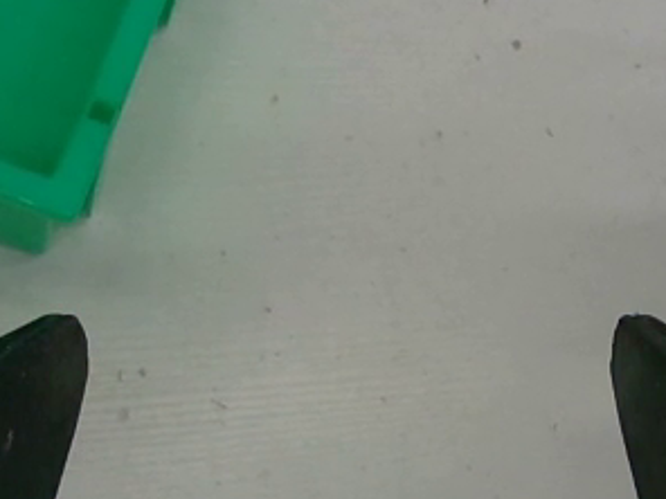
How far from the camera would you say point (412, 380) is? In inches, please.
13.9 inches
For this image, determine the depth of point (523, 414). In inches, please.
14.3 inches
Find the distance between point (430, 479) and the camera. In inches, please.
13.5 inches
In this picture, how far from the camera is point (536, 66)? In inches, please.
16.7 inches
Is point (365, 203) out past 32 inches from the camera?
nope
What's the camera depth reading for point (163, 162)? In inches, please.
13.8 inches
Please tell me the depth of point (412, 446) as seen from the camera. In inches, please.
13.6 inches
